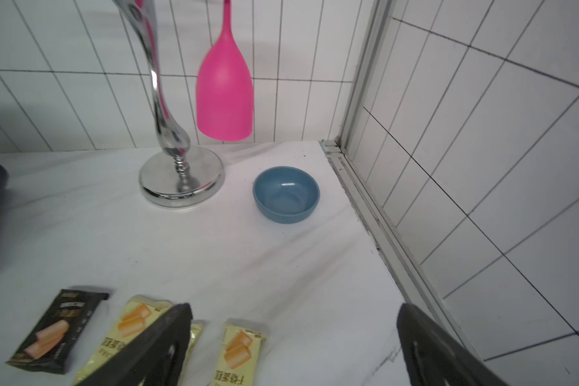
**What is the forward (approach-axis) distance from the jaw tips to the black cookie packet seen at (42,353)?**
Still 7.1cm.

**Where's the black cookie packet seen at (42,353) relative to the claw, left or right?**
Going by the photo, left.

